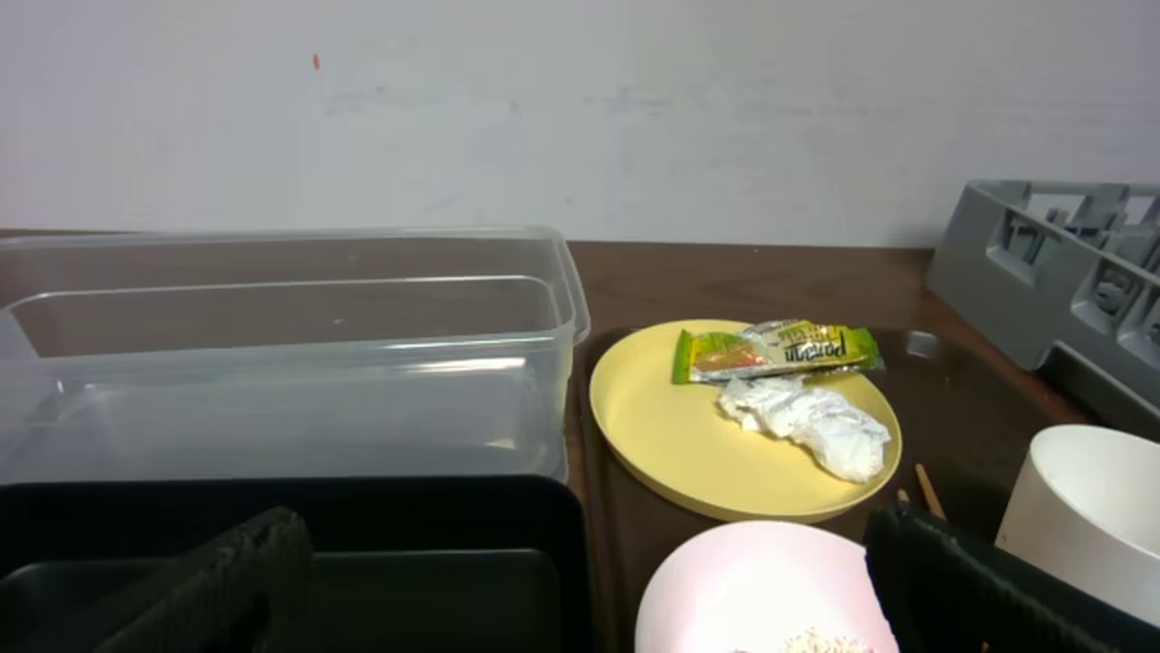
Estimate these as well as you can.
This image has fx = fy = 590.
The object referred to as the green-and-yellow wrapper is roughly 13.3 cm long.
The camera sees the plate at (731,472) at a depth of 33.3 cm.
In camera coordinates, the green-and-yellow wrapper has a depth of 40.6 cm.
